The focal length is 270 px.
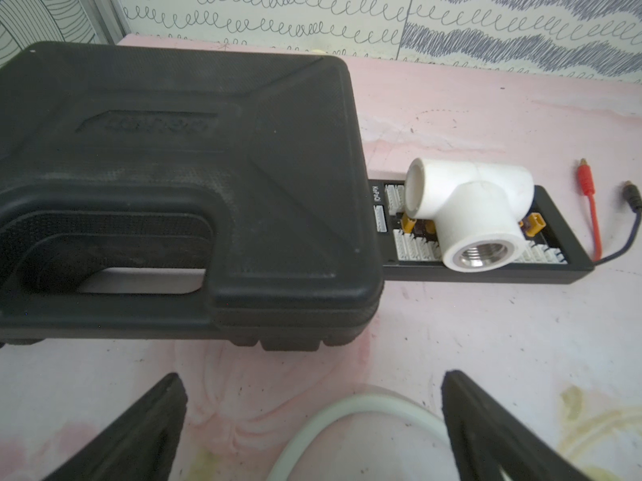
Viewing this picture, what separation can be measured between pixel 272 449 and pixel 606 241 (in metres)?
0.258

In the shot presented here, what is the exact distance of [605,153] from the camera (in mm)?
259

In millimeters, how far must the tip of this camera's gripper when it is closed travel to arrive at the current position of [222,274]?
50

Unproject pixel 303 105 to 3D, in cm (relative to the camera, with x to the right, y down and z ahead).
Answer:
(-1.0, -7.4, 15.5)

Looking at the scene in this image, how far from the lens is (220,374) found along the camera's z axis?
137 mm

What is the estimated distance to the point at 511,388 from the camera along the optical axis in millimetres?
144

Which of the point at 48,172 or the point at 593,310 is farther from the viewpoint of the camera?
the point at 593,310

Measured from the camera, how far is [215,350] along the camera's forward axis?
0.469 ft

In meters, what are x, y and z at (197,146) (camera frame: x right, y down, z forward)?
(-0.061, -0.044, 0.131)

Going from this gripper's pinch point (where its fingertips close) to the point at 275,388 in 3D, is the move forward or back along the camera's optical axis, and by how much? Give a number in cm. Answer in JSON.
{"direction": "forward", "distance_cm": 4.0}

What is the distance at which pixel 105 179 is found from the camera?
115 mm

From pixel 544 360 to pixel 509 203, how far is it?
0.084 m

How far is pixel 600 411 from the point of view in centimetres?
14.1

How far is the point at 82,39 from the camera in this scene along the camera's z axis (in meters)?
0.321

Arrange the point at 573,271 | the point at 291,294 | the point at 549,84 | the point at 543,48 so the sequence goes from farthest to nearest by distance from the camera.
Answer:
the point at 543,48
the point at 549,84
the point at 573,271
the point at 291,294

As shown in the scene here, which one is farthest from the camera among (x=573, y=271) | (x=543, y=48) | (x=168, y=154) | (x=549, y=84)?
(x=543, y=48)

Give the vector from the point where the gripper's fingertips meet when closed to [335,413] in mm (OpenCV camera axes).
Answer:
(10, 29, 35)

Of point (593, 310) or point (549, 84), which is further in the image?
point (549, 84)

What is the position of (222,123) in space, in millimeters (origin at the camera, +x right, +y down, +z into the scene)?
(-53, -59, 141)

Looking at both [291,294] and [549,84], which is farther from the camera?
[549,84]

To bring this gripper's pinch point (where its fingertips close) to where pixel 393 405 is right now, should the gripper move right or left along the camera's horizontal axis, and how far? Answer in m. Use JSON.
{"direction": "right", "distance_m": 0.038}

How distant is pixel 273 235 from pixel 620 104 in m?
0.436

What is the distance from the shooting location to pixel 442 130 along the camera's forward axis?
264mm

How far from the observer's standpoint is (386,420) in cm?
13.1

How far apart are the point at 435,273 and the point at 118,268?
0.191 m

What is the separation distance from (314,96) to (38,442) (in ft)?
0.689

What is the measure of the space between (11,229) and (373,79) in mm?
325
